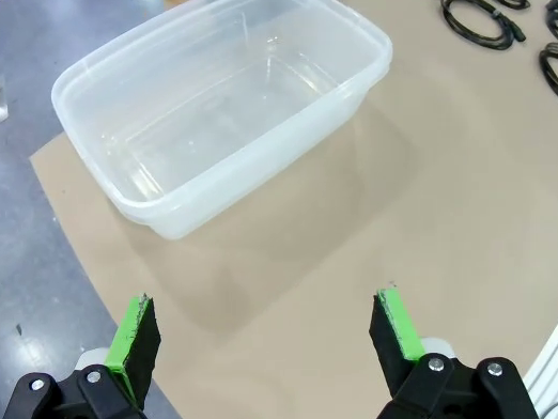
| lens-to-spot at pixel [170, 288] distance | 14.8 inches |
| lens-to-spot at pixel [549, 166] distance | 18.9 inches |
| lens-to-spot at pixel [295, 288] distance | 15.2 inches |
